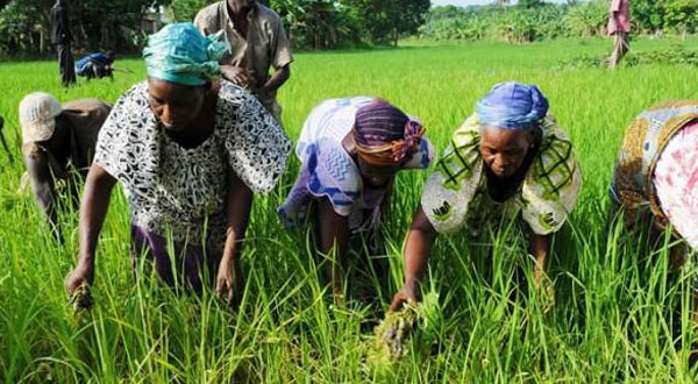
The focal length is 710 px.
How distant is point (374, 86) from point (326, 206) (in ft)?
18.6

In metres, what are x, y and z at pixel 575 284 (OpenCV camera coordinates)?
(0.66, 0.27, 2.10)

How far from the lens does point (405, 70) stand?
1180cm

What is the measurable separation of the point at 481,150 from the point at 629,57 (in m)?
9.36

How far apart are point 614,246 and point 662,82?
15.4 feet

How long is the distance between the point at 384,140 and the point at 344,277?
45 cm

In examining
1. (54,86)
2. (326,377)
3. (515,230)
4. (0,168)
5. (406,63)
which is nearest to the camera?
(326,377)

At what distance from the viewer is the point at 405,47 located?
33844 mm

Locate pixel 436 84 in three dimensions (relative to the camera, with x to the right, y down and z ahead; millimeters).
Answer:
(922, -1130, 7508)

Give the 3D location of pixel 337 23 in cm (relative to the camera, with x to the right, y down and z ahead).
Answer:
(-45, -690, 2933)

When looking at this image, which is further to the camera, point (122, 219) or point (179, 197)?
point (122, 219)

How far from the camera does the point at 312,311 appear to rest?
2010 millimetres

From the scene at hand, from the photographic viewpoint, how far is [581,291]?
2.07 meters

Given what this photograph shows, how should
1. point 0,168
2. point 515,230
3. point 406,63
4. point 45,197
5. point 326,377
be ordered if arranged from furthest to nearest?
point 406,63 > point 0,168 > point 45,197 > point 515,230 > point 326,377

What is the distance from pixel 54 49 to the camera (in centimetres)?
2150

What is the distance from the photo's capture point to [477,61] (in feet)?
50.7

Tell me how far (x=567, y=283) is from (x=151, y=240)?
1234 mm

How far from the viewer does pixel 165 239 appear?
82.0 inches

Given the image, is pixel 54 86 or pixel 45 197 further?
pixel 54 86

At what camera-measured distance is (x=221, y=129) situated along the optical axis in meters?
1.82

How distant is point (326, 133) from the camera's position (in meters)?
2.10

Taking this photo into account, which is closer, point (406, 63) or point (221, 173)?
point (221, 173)

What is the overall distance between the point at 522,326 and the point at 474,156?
1.53 feet
